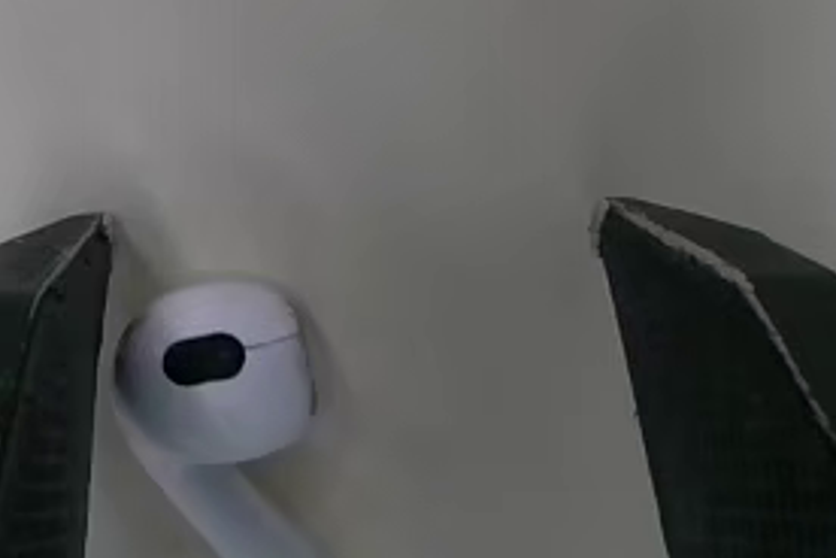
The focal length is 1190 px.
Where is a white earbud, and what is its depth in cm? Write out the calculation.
Position in the image: (210, 383)
Endpoints: (209, 283), (223, 556)
Span in the image = sqrt((223 - 209)^2 + (556 - 283)^2) = 273 px
Physical span: about 2.5 cm
Depth = focal length * physical span / span in the image = 1190 * 2.5 / 273 = 10.9 cm
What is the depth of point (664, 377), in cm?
9.2
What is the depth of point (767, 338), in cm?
7.2
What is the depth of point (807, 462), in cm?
6.7
